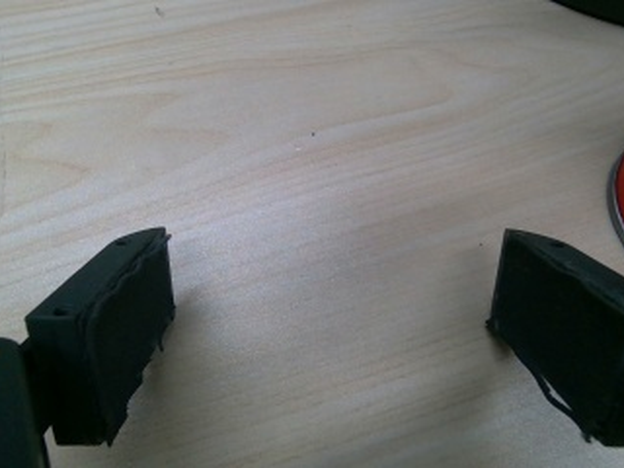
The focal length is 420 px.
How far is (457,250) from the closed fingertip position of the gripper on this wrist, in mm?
35

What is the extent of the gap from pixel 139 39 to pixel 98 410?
0.458ft

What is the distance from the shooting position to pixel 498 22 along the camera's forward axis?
16.7 centimetres

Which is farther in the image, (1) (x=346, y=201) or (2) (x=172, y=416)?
(1) (x=346, y=201)

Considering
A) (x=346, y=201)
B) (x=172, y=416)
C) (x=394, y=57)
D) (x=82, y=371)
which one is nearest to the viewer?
(x=82, y=371)

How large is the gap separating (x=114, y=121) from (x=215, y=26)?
0.056 meters

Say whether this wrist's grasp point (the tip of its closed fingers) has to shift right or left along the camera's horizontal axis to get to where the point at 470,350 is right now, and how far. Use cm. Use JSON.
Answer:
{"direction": "right", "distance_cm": 3.3}

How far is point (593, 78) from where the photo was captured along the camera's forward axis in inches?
6.02

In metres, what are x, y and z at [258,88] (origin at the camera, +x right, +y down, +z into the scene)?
(-0.019, -0.050, 0.145)

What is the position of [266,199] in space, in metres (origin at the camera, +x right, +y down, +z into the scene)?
(-0.014, -0.010, 0.124)

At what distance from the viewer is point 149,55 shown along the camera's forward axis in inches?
5.96

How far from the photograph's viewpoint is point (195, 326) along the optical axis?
10.6 cm

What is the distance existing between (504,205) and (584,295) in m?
0.061

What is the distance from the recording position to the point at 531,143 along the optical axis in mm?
138

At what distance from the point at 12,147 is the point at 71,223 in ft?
0.123

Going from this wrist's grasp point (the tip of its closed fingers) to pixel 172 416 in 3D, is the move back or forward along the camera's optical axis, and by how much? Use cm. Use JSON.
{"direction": "back", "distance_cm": 1.8}

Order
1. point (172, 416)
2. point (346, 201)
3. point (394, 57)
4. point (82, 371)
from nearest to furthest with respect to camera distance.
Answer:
point (82, 371) → point (172, 416) → point (346, 201) → point (394, 57)

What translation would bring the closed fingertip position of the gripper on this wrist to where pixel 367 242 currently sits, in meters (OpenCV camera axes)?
(0.009, -0.005, 0.005)

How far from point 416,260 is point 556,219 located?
4.5 centimetres

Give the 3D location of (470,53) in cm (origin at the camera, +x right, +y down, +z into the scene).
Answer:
(5.9, -6.7, 15.7)

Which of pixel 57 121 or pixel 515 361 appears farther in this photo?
pixel 57 121

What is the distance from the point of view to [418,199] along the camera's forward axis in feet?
0.414

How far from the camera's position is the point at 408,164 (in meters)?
0.132

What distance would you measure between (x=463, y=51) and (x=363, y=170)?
6.8 centimetres

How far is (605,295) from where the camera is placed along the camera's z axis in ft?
0.218

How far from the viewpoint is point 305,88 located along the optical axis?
0.479 feet

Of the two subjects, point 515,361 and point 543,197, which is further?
point 543,197
